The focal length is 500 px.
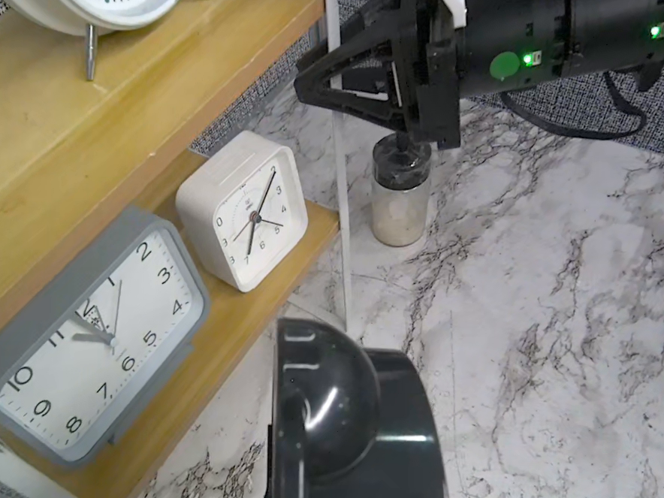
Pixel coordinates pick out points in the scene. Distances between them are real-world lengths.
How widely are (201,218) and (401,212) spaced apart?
28.6 centimetres

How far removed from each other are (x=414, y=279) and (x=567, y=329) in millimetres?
160

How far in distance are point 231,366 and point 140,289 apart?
8.6 centimetres

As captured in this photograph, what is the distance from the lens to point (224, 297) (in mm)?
384

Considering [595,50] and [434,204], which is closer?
[595,50]

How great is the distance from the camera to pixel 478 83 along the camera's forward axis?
0.981ft

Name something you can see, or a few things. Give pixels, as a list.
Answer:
- black bell clock (389, 464)

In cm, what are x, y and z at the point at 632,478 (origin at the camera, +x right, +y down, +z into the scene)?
(25.5, 18.7, 44.7)

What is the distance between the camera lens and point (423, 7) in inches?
11.53

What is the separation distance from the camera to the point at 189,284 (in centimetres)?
35.7

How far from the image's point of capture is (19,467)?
0.677ft

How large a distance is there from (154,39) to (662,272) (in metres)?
0.552

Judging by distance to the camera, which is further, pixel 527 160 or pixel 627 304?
pixel 527 160

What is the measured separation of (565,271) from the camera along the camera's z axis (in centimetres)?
58.3

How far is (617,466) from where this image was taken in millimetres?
454

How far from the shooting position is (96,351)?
0.979 ft

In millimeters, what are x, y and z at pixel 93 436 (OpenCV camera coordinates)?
(-156, 115, 305)

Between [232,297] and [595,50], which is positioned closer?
[595,50]
